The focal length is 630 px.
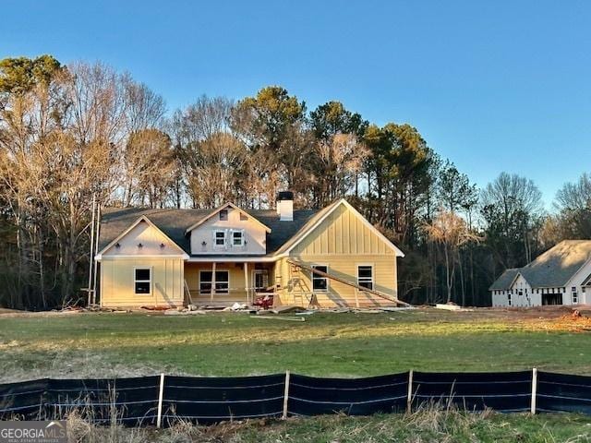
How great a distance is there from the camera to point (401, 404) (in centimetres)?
827

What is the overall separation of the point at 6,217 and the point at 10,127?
236 inches

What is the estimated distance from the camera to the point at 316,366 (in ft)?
37.6

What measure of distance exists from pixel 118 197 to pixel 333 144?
16085 millimetres

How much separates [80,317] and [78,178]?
16.5 meters

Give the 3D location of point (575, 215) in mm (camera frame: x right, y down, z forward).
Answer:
(26685, -572, 59750)

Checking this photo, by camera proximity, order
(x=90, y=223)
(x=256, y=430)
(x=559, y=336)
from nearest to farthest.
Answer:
1. (x=256, y=430)
2. (x=559, y=336)
3. (x=90, y=223)

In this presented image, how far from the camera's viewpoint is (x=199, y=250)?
30.5 metres

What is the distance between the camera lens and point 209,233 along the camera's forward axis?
3077 centimetres

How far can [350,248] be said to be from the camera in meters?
29.8

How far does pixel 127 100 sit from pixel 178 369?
33442 mm

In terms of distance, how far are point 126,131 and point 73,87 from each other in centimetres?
420

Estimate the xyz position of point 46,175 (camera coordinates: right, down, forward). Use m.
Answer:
(-14.87, -2.73, 37.50)

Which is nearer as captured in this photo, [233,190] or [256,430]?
[256,430]

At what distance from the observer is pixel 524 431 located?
24.9 ft

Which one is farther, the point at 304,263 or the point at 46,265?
the point at 46,265

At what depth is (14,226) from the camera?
38.7 metres

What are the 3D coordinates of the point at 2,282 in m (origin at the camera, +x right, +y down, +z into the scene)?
(-16.53, 3.46, 35.38)

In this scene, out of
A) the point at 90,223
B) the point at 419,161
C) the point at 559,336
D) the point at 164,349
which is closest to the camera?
the point at 164,349

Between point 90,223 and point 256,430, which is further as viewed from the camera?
point 90,223

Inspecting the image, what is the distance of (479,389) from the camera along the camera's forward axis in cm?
836

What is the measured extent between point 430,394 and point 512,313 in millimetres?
18939

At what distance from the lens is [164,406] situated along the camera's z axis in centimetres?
789
